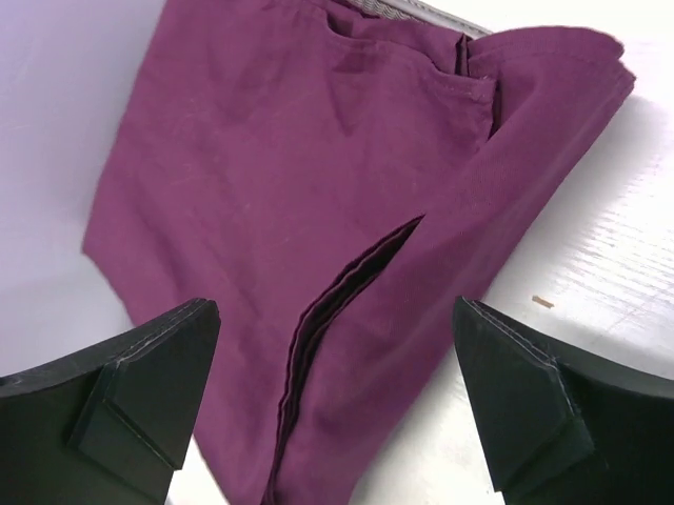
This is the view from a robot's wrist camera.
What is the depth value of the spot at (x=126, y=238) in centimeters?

about 36.1 cm

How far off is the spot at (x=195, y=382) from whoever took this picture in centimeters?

about 12.8 cm

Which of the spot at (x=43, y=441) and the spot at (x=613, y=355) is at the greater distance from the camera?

the spot at (x=613, y=355)

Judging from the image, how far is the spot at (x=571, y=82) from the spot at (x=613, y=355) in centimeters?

about 11.5 cm

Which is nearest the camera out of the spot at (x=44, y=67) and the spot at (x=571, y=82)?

the spot at (x=571, y=82)

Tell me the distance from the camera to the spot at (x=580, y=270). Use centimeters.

about 18.7 cm

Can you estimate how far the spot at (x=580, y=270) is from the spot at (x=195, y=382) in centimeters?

about 16.9 cm

